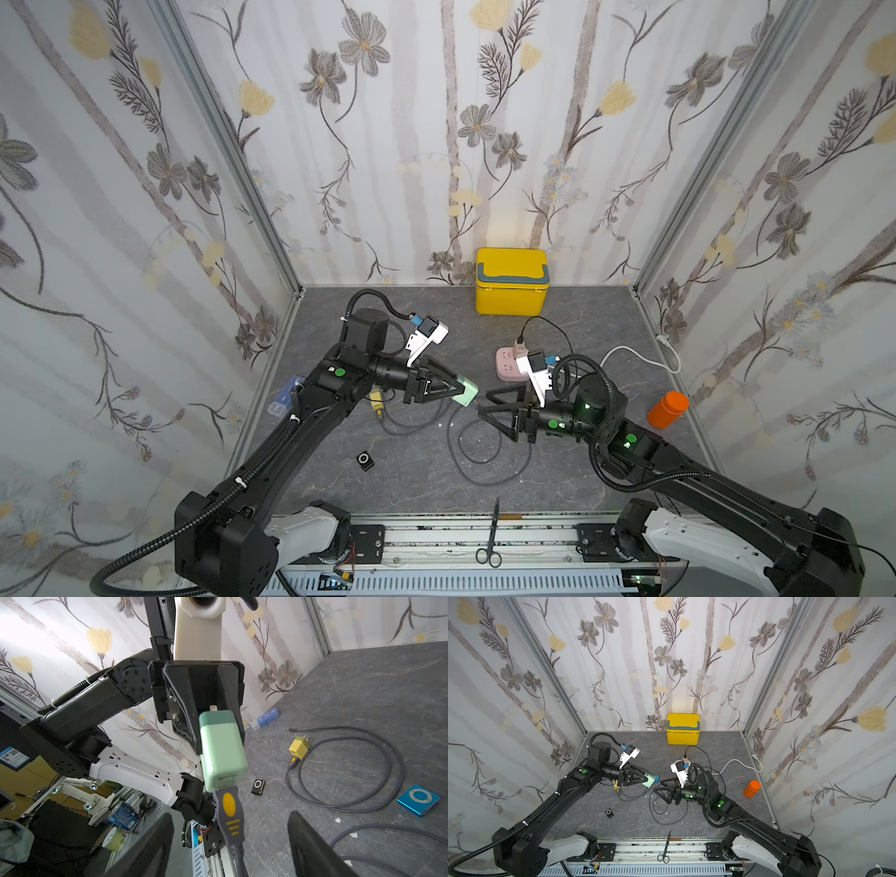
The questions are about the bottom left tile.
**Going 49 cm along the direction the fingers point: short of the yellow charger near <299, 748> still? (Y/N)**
N

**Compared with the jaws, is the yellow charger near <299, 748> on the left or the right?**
Right

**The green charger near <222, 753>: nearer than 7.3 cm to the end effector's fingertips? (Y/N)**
Y

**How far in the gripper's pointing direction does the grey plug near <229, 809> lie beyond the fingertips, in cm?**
Roughly 0.9 cm

